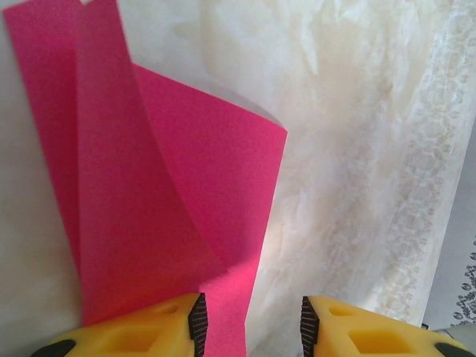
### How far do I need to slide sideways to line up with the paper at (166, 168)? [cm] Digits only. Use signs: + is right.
-2.1

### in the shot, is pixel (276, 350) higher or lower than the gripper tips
lower

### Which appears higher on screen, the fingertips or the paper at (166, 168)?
the paper at (166, 168)

